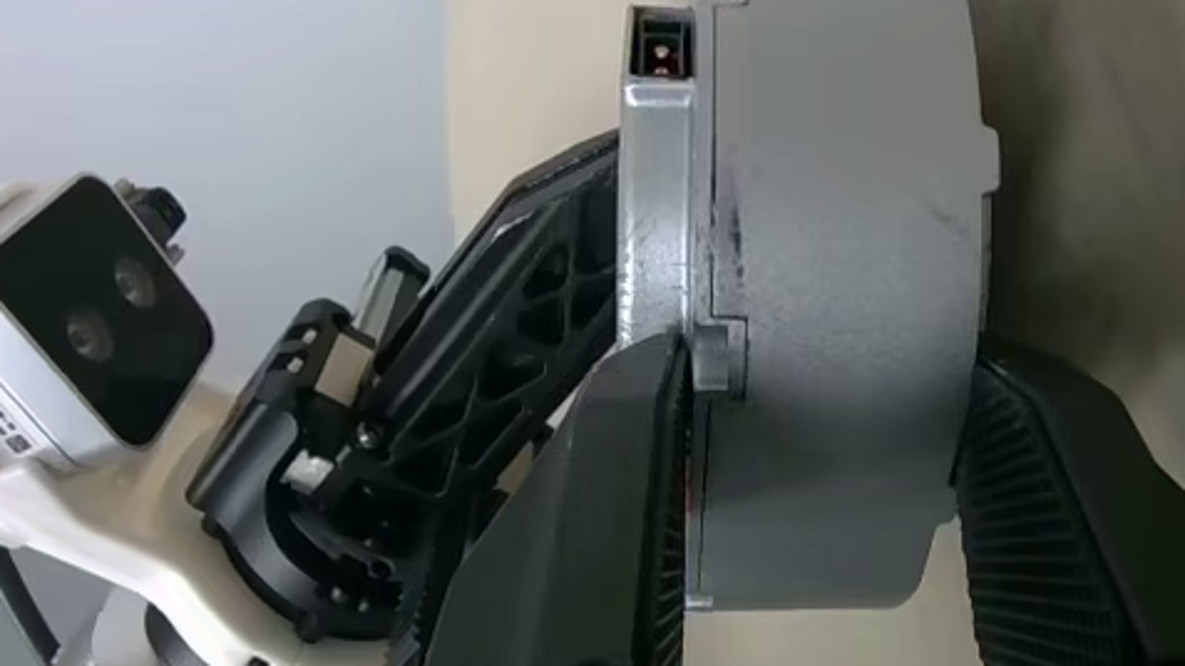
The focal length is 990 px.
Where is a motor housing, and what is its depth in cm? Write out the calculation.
Pixel: (853, 254)
Edge pixels: (618, 237), (981, 250)
Span in pixels = √((981 - 618)² + (250 - 237)²) = 363 px
Actual span ≈ 3.3 cm
Distance from the camera = focal length · actual span / span in pixels = 990 · 3.3 / 363 = 9.0 cm
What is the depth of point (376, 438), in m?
0.155
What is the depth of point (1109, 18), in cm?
10.5
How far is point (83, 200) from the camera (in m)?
0.158
